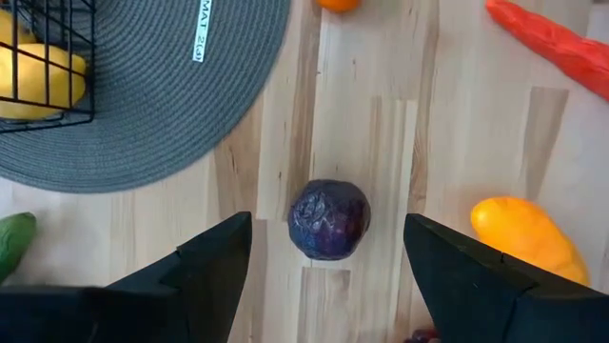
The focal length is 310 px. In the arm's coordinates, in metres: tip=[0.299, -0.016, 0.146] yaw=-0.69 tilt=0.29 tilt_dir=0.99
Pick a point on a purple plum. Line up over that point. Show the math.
Purple plum: pixel (329, 218)
Spot straight below the gripper: (326, 191)
Gap right in the picture ≈ 0.002 m
Gap up in the picture ≈ -0.019 m
Picture right, in the arm's axes = (cos(yaw), sin(yaw)) = (cos(-0.69), sin(-0.69)) = (0.771, -0.637)
Picture up, in the arm's axes = (-sin(yaw), cos(yaw)) = (0.637, 0.771)
Move = gap right × picture right + gap up × picture up = 0.002 × (0.771, -0.637) + (-0.019) × (0.637, 0.771) = (-0.011, -0.016) m
New position = tip + move = (0.299, -0.016) + (-0.011, -0.016) = (0.288, -0.032) m
Length of the move = √((-0.011)² + (-0.016)²) = 0.019 m
Lined up before the move (within 0.02 m)? 0.019 < 0.02, so yes
